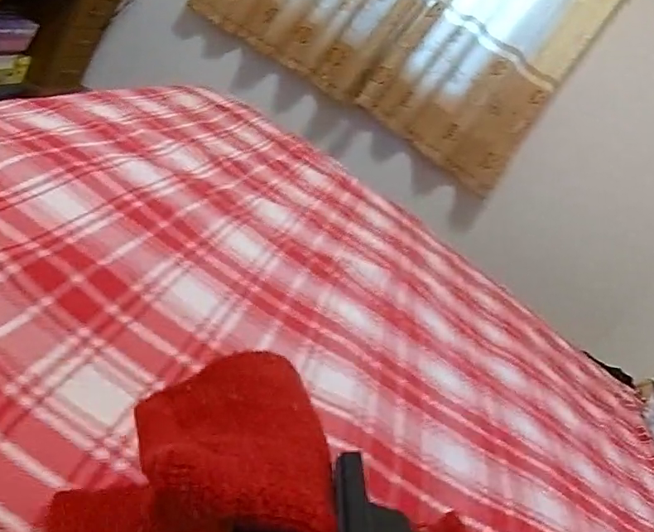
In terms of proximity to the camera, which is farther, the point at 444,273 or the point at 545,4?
the point at 545,4

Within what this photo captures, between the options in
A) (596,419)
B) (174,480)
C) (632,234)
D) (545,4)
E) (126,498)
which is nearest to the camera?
(174,480)

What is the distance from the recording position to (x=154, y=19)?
2.044 meters

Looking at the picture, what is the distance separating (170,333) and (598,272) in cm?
222.4

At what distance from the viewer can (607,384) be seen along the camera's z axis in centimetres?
132.0

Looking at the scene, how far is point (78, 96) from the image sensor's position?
2.348 ft

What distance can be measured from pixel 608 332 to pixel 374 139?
4.776 ft

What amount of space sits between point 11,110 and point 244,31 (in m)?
1.634

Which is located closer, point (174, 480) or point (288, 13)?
point (174, 480)

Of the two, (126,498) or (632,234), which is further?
(632,234)

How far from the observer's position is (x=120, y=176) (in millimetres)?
555

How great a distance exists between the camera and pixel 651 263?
6.777ft

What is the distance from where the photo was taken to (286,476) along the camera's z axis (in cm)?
8.6

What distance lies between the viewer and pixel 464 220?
7.163ft

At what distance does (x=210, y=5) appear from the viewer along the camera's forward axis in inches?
76.66

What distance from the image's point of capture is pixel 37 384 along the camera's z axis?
285mm

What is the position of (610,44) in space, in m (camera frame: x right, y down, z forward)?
(1.214, -1.007, 1.805)

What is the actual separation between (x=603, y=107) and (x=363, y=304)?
184.6 cm

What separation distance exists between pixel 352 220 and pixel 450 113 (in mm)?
1228

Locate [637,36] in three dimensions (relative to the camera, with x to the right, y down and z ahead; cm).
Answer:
(134.4, -106.5, 176.3)

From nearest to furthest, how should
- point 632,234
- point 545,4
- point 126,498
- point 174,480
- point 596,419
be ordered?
point 174,480 → point 126,498 → point 596,419 → point 545,4 → point 632,234

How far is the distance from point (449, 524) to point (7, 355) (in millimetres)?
380

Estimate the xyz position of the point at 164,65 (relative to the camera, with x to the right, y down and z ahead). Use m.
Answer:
(-0.732, -0.936, 2.116)
